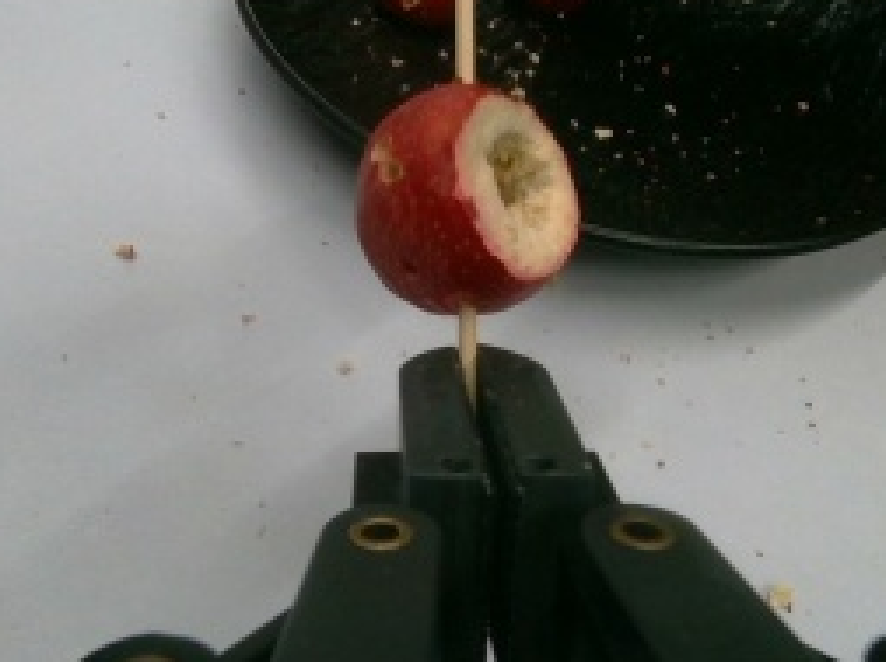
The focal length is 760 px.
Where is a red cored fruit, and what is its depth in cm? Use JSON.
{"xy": [467, 201], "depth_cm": 7.9}
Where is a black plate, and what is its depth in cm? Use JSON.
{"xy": [740, 89], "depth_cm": 22.0}
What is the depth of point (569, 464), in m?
0.078
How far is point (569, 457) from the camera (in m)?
0.079
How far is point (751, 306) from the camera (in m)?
0.184
